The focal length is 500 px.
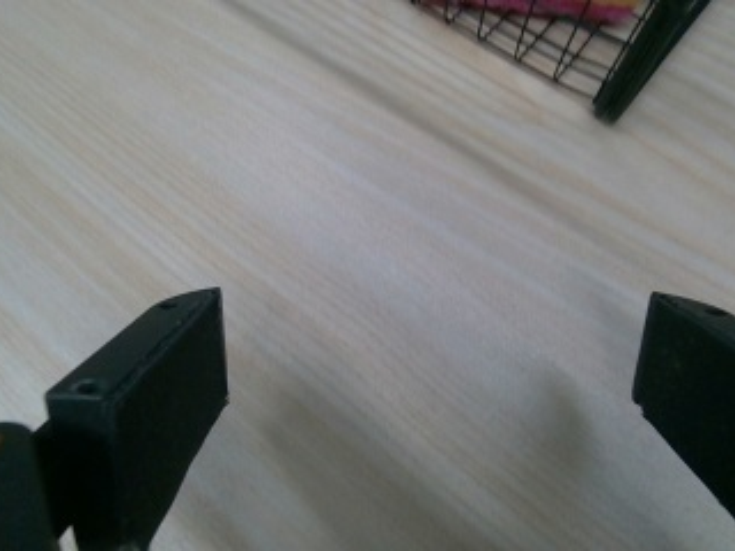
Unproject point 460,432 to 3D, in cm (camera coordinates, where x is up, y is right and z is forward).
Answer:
(-3.5, 2.1, 11.2)

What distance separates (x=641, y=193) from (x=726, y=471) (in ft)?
0.28

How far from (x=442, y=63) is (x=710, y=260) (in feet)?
0.31

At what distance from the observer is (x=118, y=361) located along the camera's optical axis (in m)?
0.07

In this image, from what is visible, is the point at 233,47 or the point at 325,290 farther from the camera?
the point at 233,47

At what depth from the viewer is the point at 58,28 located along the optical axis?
160mm

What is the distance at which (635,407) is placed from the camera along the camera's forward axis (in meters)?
0.11

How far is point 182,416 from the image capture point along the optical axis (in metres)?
0.07

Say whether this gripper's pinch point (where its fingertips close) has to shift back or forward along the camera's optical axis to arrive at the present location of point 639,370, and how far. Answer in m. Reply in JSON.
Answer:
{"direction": "back", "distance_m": 0.024}

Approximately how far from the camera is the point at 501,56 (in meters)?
0.15

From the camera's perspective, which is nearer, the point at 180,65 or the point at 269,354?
the point at 269,354

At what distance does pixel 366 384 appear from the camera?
0.12 metres

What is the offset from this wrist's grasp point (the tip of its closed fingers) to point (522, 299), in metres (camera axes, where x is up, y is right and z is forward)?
(0.000, 0.027, 0.011)

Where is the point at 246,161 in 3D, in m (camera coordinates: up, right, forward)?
(0.032, -0.033, 0.140)

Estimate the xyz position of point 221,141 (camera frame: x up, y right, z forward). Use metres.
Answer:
(0.038, -0.041, 0.142)

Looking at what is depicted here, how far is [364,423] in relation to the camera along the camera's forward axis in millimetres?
113

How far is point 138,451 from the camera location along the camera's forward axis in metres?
0.06

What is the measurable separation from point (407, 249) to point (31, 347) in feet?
0.31

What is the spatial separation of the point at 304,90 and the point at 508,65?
2.47 inches

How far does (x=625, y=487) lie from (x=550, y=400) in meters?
0.02

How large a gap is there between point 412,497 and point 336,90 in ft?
0.37

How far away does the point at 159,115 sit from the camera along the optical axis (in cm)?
14.6

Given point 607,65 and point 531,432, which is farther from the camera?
point 607,65

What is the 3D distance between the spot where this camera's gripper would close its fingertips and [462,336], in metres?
0.02

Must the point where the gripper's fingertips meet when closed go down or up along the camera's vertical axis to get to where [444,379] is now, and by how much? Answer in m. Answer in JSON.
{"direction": "down", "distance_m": 0.018}
